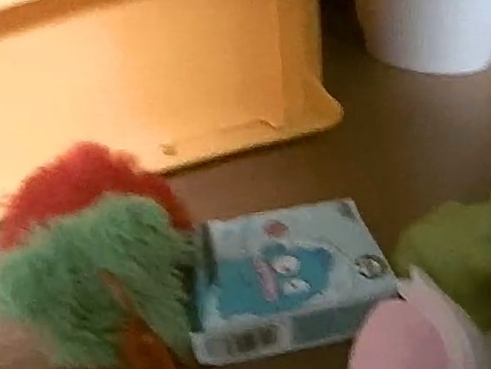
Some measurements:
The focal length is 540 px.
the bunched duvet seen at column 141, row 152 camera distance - Can't see any bunched duvet.
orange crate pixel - column 79, row 77
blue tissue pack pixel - column 291, row 283
